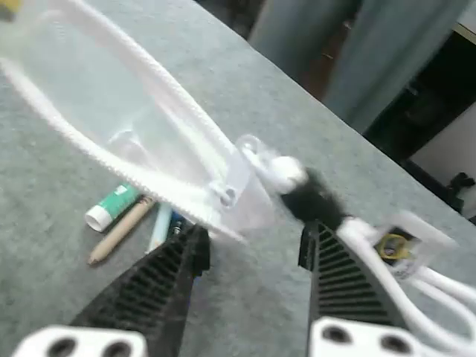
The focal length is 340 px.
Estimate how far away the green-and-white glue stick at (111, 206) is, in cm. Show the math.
Actual size: about 1.9 cm
Edges: (104, 198), (119, 214)
Size in pixels = sqrt((119 - 104)^2 + (214 - 198)^2) = 22 px
Distance = focal length * actual size / size in pixels = 340 * 1.9 / 22 = 29.4 cm
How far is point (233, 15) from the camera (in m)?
1.72
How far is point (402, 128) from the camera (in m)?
1.55
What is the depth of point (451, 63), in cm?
129.4
